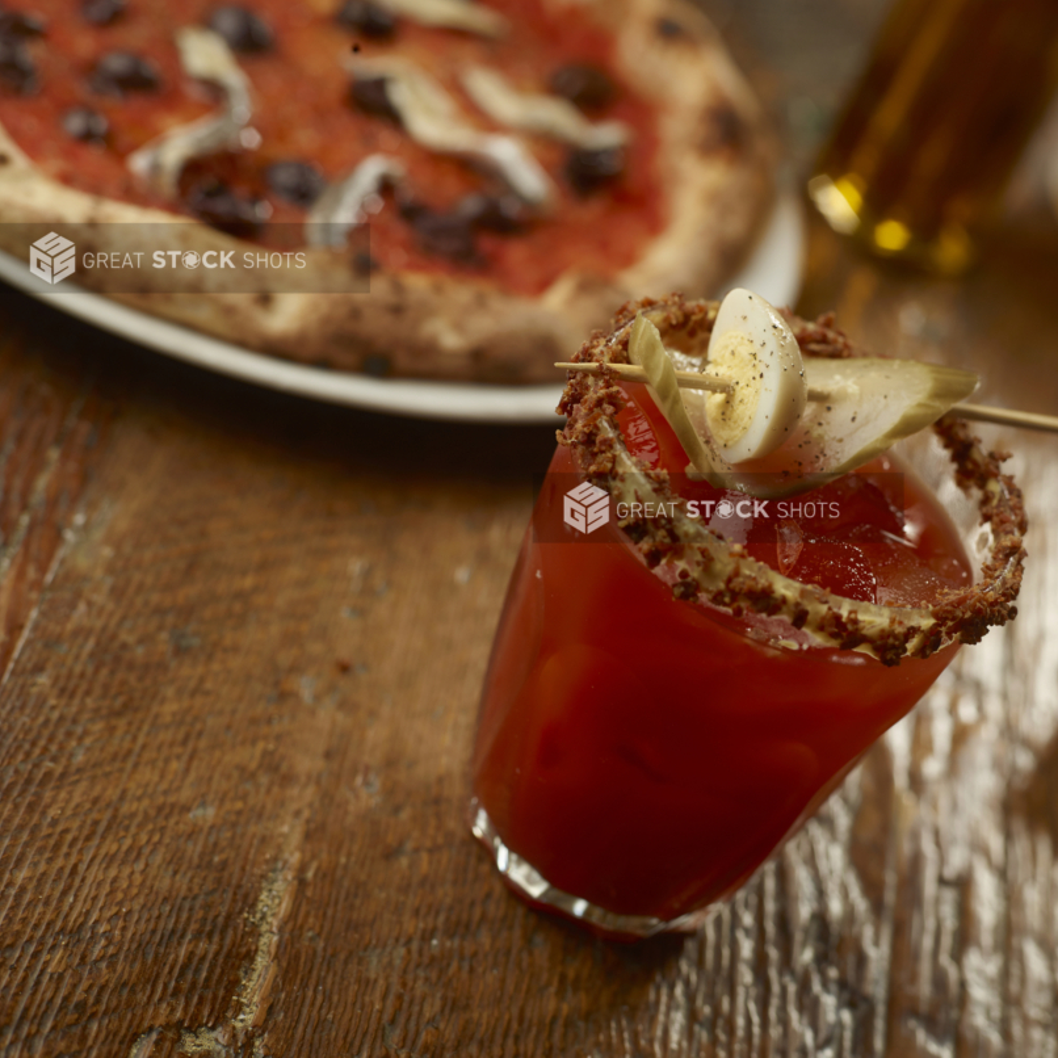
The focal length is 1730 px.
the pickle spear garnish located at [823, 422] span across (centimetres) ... 2.3
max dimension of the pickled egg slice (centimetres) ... 2.9
